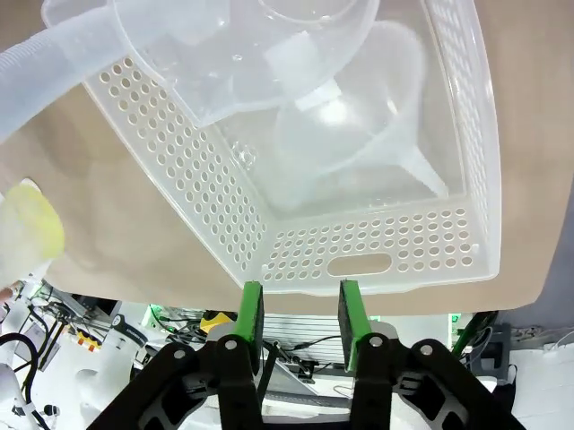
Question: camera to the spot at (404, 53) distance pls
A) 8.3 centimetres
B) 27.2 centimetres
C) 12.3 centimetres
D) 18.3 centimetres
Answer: D

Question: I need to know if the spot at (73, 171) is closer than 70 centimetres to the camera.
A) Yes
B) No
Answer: A

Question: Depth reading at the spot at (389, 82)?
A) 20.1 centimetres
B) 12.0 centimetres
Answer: A

